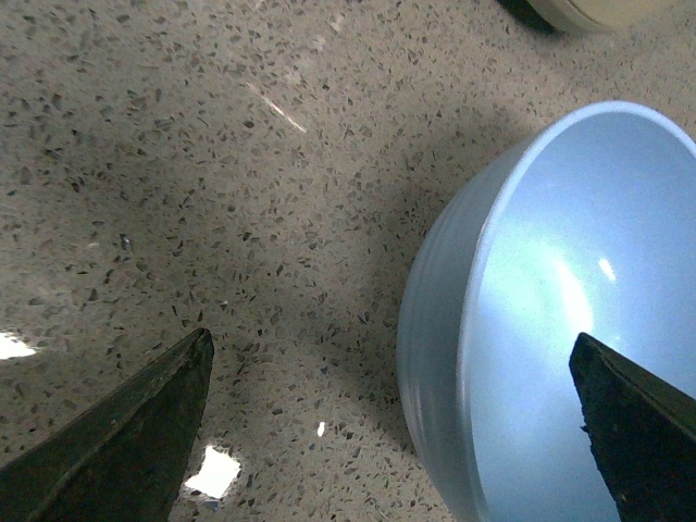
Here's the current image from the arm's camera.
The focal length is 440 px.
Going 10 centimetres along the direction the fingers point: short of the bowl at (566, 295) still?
No.
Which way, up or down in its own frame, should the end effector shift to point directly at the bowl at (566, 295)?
Down.
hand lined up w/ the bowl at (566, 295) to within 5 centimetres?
No.
